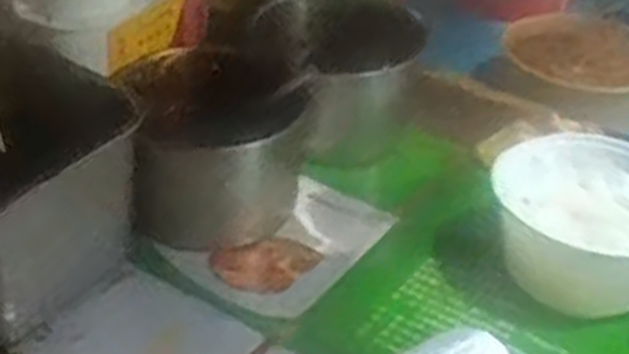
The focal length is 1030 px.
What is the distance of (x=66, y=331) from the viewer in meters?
0.694

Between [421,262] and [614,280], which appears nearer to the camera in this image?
[614,280]

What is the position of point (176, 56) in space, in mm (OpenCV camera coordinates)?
(-114, -98, 835)

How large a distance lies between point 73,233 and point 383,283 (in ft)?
0.749

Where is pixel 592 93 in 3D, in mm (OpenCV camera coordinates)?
(282, -85, 1057)

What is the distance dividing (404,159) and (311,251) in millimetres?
141

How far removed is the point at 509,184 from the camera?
73.9cm

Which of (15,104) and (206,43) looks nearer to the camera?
(15,104)

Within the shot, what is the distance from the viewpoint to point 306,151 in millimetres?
874

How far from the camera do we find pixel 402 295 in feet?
2.483

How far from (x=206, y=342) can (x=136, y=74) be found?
0.759 feet

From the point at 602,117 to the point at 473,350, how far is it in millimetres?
482

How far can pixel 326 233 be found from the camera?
2.668ft

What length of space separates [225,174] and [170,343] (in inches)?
5.04

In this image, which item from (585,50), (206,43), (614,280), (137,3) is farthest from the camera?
(585,50)

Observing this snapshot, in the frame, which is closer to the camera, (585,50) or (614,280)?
(614,280)

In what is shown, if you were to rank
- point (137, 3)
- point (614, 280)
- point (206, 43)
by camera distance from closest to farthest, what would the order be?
point (614, 280)
point (137, 3)
point (206, 43)

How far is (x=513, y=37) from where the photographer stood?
1.092 meters

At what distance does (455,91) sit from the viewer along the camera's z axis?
1018 mm

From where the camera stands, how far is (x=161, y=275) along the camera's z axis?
0.763m

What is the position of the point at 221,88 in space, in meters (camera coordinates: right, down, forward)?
(-0.079, -0.075, 0.868)

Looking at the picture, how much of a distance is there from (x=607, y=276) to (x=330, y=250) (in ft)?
0.672

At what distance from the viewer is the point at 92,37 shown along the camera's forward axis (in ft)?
2.516
